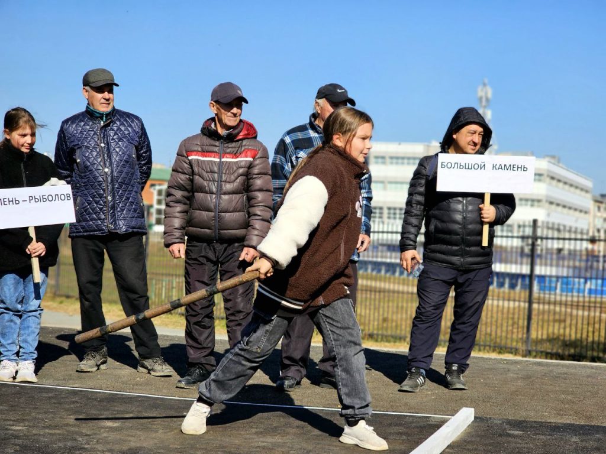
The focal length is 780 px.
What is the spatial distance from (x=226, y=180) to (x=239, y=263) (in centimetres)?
67

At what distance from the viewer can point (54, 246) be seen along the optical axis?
6.61 m

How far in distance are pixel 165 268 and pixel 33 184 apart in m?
8.38

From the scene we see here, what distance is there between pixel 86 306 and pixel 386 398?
2.70m

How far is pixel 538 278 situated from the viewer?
13.0 m

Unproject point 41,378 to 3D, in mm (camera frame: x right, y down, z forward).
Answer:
(-2143, 1242, 6395)

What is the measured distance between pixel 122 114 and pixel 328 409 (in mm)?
3138

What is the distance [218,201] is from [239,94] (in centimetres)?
87

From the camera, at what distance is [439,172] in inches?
250

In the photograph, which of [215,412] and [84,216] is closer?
[215,412]

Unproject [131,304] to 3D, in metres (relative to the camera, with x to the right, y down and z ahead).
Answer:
(-1.48, 0.67, 6.73)

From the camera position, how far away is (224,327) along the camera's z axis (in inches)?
480

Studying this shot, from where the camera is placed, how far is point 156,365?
666cm

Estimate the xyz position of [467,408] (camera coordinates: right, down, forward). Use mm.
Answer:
(1101, 1215, 5219)

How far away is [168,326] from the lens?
11617 millimetres

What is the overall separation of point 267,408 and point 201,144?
2.17 metres

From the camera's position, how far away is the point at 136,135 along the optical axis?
22.2 feet

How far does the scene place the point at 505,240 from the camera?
1527 cm

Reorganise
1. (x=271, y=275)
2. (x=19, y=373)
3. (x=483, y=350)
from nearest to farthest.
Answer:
1. (x=271, y=275)
2. (x=19, y=373)
3. (x=483, y=350)

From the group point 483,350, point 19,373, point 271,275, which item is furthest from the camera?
point 483,350

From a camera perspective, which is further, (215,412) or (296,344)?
(296,344)

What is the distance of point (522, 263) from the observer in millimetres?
14781
